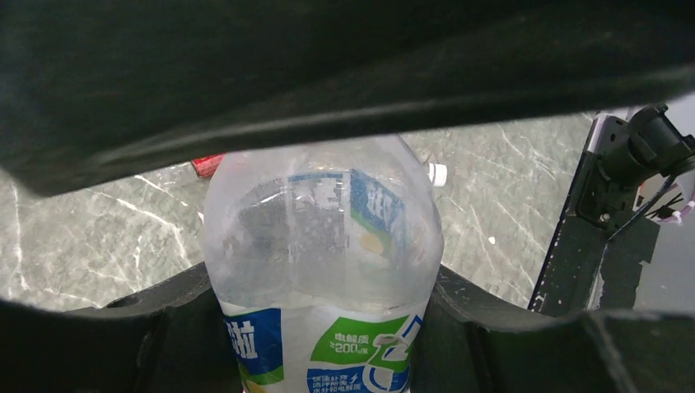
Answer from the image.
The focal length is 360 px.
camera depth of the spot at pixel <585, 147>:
55.4 centimetres
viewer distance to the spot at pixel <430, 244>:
8.5 centimetres
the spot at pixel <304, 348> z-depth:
8.6 centimetres
